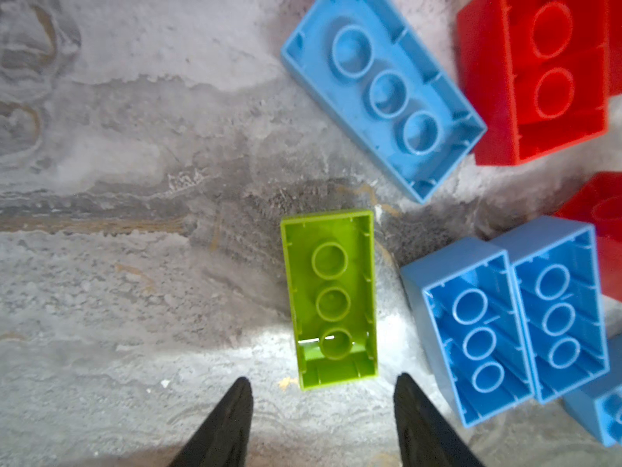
> Relative to my gripper, is the blue brick seen at x=354, y=54 on the left or the right?
A) left B) right
B) right
> how much up/down does the arm need to go, in the gripper frame, to face the green brick seen at x=328, y=240 straight on
A) up 46 mm B) down 46 mm
A) up 46 mm
> What's the forward offset of the green brick seen at x=328, y=240 from the fingertips along the tool axis?
A) 75 mm B) 12 mm C) 22 mm D) 41 mm
C) 22 mm
> Where is the green brick seen at x=328, y=240 left-right relative to the gripper fingers, and how far (mm)?
Right 3 mm
> How much more must the gripper move forward for its fingers to be level with the blue brick seen at x=354, y=54?
A) 56 mm B) 38 mm
B) 38 mm
